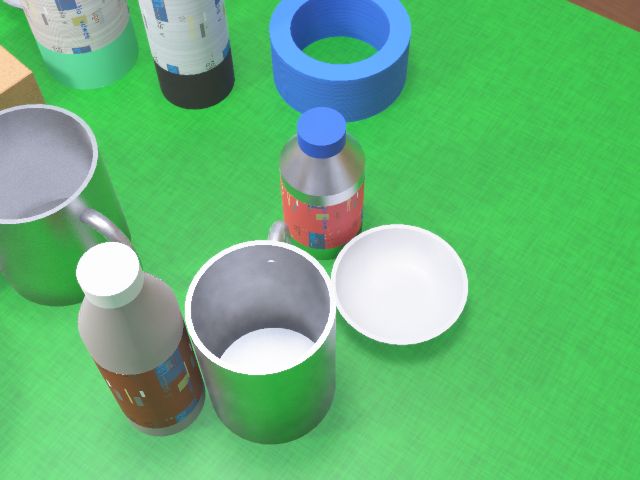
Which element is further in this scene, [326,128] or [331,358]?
[326,128]

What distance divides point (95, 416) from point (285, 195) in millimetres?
186

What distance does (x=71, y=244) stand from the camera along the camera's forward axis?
1.788ft

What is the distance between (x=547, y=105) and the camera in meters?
0.686

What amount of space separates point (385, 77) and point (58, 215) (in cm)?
26.6

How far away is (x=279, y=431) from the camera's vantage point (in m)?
0.527

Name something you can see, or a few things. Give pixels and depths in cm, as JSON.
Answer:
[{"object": "bottle", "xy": [139, 341], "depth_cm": 44.7}]

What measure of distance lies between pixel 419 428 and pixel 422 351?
0.053 metres

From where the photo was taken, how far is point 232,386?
47.4 cm

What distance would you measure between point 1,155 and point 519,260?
0.358 metres

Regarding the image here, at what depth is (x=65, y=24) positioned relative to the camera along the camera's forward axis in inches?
25.24

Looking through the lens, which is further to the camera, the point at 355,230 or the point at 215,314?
the point at 355,230

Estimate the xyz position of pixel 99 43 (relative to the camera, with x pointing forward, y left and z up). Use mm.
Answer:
(666, 167, 149)

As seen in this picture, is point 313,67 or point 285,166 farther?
point 313,67

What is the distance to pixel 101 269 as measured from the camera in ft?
1.389

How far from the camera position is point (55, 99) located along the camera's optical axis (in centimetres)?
69.6

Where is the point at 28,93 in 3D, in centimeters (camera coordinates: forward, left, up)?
(66.9, 22.2, 11.2)

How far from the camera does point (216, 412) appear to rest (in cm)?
54.9
